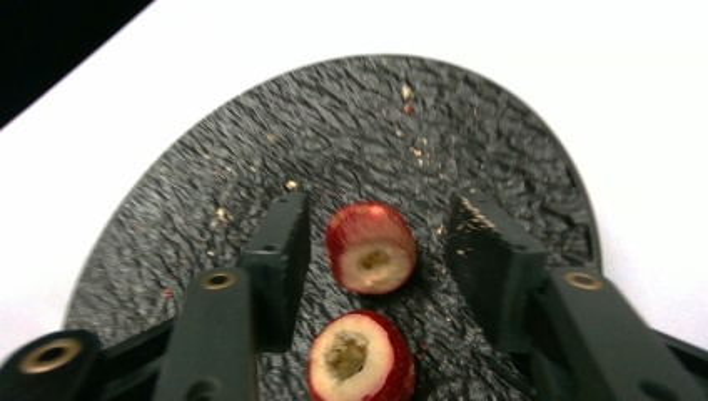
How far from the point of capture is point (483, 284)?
0.259ft

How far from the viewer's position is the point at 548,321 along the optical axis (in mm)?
62

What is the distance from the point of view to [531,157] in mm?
123

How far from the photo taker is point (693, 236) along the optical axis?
11.3cm

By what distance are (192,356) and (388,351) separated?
0.058m

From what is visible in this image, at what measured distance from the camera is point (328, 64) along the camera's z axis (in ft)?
0.629

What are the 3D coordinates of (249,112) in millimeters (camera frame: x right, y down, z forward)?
(-57, -48, 198)

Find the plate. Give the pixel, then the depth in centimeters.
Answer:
(351, 126), 17.3 centimeters

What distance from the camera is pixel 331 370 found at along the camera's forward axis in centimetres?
9.8

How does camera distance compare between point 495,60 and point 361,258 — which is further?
point 495,60

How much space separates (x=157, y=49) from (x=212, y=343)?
1.270 feet

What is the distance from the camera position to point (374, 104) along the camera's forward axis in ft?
0.566

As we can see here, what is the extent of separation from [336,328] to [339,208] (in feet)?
0.195

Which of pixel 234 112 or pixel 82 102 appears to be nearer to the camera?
pixel 234 112

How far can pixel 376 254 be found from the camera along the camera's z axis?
3.72 inches

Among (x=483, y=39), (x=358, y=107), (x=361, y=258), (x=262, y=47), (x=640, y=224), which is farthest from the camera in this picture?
(x=262, y=47)

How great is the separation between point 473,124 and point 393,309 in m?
0.077

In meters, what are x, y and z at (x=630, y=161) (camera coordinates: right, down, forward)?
(0.103, -0.014, 0.134)
